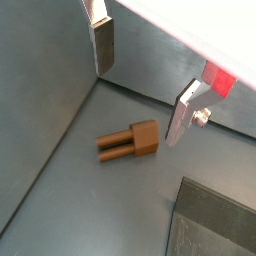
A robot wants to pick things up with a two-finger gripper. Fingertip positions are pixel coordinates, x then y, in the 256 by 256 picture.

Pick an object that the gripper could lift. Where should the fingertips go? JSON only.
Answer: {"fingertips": [[125, 122], [136, 168]]}

